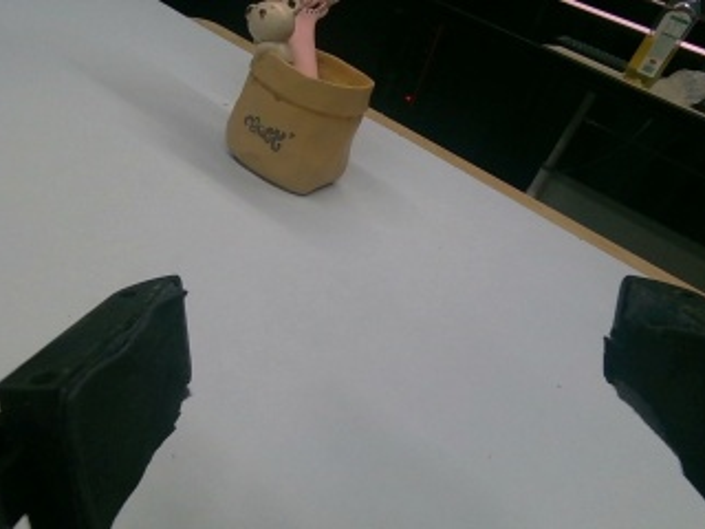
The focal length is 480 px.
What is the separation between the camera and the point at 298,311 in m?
0.23

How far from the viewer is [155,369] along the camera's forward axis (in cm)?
7.5

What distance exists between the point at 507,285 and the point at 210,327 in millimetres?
196

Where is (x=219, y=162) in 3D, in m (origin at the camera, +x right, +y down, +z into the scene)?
(-0.090, -0.069, 0.325)

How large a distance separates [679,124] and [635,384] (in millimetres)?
1156

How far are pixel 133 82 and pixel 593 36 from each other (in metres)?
1.47

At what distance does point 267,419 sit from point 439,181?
0.987ft

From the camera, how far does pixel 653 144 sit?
1524 millimetres

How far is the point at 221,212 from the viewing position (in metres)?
0.28

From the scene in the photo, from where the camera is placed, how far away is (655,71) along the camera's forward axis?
110.6 cm

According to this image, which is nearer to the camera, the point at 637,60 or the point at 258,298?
the point at 258,298

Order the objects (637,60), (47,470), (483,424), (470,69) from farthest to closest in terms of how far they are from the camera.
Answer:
(470,69)
(637,60)
(483,424)
(47,470)

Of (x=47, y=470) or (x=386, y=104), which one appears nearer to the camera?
(x=47, y=470)

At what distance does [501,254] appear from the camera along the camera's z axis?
34.6 centimetres

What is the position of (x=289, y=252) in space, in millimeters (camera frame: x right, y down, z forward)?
(-35, -7, 266)

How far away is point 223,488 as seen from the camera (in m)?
0.15

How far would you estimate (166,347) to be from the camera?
7.8 cm

